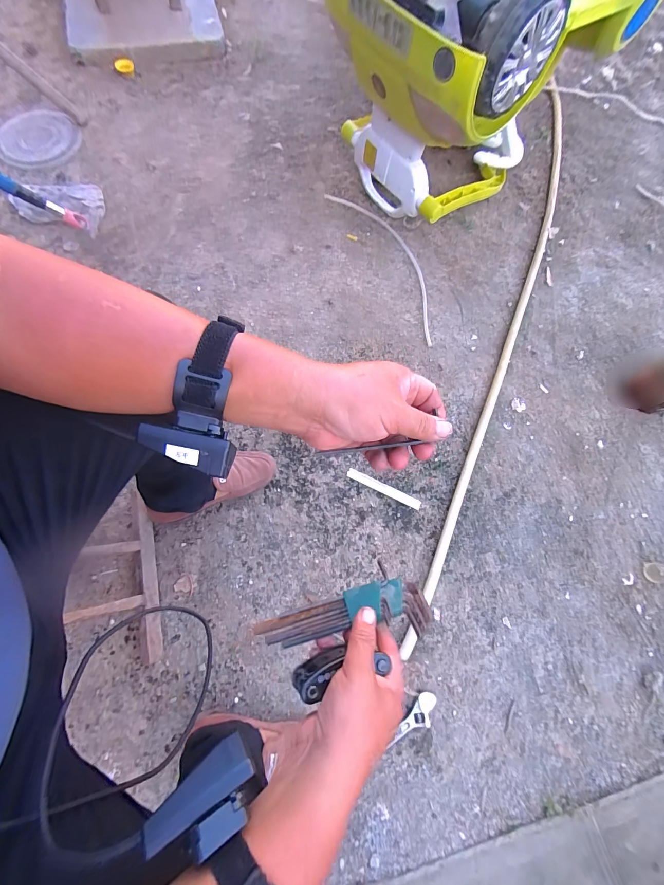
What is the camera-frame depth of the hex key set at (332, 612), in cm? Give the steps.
Edge pixels: (253, 628), (431, 611)
Real size across the line of sight: about 18.6 cm
Size in pixels = sqrt((431 - 253)^2 + (628 - 611)^2) = 179 px
Focal length: about 350 px
Distance from the camera = focal length * real size / size in pixels = 350 * 18.6 / 179 = 36.4 cm
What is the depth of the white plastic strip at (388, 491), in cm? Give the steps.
Edge pixels: (347, 472), (420, 507)
Real size across the line of sight: about 18.1 cm
Size in pixels = sqrt((420 - 347)^2 + (507 - 472)^2) = 81 px
Distance from the camera = focal length * real size / size in pixels = 350 * 18.1 / 81 = 78.2 cm
